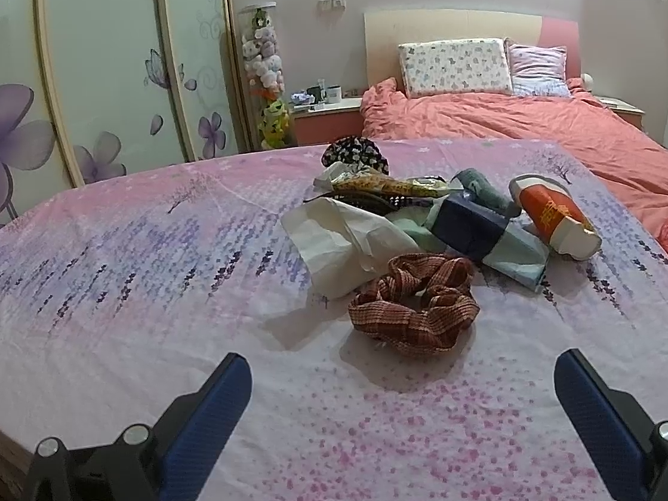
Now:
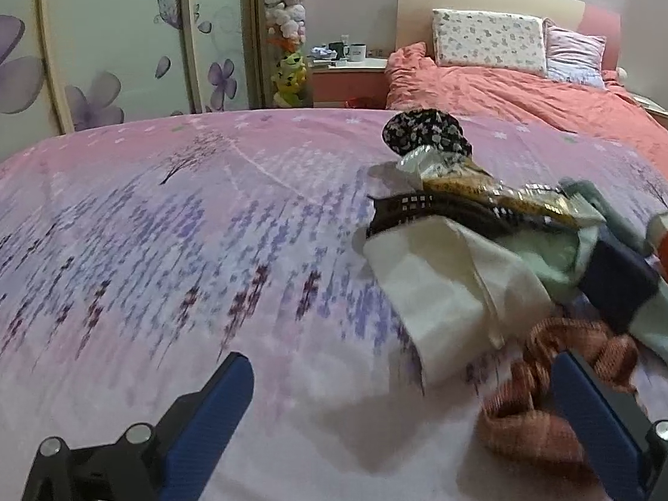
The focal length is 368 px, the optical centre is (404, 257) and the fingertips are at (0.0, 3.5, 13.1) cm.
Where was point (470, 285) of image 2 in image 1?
[343, 233]
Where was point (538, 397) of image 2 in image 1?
[388, 294]
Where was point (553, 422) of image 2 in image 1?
[390, 304]
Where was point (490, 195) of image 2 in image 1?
[376, 186]
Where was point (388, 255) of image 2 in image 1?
[294, 221]
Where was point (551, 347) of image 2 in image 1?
[403, 268]
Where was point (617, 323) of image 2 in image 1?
[474, 258]
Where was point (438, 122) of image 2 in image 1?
[357, 146]
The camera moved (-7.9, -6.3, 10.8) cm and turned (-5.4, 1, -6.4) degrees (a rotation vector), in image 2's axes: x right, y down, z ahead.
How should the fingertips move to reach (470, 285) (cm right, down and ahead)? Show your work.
In image 1: (343, 233)
Lens distortion: small
Corrected for the turn = (343, 233) rotated by (5.4, -1, 6.4) degrees = (341, 191)
Disparity in x = 341 − 470 = -129 px
Pixels from centre = 341 − 404 = -63 px
Depth = (focal length × move right − pixels from centre × move ahead) / disparity = (368 × (-7.9) − (-63) × 10.8) / (-129) = (-2907.2 − (-680.4)) / (-129) = -2226.8 / (-129) = 17.3 cm
Right of the camera = (x − centre x) × depth / focal length = (470 − 404) × 17.3 / 368 = 3.1 cm
Down from the camera = (y − centre y) × depth / focal length = (285 − 257) × 17.3 / 368 = 1.3 cm
From the fingertips = (right, down, depth) − fingertips = (3.1, 1.3, 17.3) − (0.0, 3.5, 13.1) = (3.1, -2.2, 4.2) cm
Would the fingertips close on that exact spot? no
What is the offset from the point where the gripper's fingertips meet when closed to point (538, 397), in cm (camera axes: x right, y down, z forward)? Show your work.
In image 1: (388, 294)
Lens distortion: too large to triangulate
Estimated depth ≈ 15.3 cm
Right of the camera ≈ 6.1 cm
Down from the camera ≈ 6.5 cm
From the fingertips = (right, down, depth) − fingertips = (6.1, 6.5, 15.3) − (0.0, 3.5, 13.1) = (6.1, 3.0, 2.2) cm
Would the fingertips close on that exact spot? no
